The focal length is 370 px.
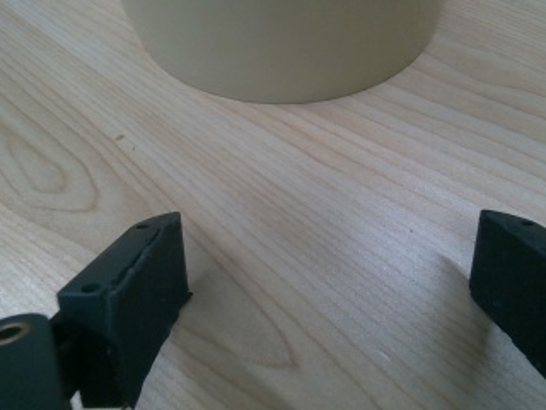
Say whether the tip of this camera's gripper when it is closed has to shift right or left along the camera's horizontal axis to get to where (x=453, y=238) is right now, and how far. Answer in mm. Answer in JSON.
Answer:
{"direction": "right", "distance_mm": 37}

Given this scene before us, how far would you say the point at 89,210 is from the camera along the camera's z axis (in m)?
0.118

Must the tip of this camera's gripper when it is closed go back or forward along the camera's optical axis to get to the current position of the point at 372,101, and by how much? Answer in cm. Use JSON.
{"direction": "forward", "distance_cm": 2.2}

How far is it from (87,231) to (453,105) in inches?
5.12

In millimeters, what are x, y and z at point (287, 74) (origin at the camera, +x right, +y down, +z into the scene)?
(5, -44, 123)

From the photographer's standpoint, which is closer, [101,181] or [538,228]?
[538,228]

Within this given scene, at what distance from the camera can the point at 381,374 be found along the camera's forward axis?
90mm

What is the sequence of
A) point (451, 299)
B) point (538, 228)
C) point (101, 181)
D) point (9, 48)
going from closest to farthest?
point (538, 228) < point (451, 299) < point (101, 181) < point (9, 48)

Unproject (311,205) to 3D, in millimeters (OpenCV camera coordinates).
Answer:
(12, 0, 114)

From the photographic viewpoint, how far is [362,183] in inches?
4.62

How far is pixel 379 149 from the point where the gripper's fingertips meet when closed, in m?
0.034

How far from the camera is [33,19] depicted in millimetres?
167

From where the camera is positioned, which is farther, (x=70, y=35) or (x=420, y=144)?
(x=70, y=35)

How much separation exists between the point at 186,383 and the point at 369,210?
6.9 cm

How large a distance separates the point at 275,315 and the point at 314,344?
0.013 m

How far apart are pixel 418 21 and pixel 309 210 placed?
0.077m

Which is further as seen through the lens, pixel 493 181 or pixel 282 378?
pixel 493 181

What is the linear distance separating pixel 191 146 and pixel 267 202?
0.034 meters

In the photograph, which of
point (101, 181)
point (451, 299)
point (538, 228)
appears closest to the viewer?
point (538, 228)

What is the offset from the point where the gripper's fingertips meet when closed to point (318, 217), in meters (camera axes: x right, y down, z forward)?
(-0.002, -0.003, 0.001)

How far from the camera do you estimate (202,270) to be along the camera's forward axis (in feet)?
0.349

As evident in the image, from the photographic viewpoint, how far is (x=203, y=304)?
101mm

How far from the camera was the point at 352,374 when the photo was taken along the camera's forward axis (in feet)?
0.297

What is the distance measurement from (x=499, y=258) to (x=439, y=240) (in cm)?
3.0

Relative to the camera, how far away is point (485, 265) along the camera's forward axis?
0.265 feet

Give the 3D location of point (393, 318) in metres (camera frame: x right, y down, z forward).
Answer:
(0.032, 0.030, 0.096)

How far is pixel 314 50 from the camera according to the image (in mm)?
116
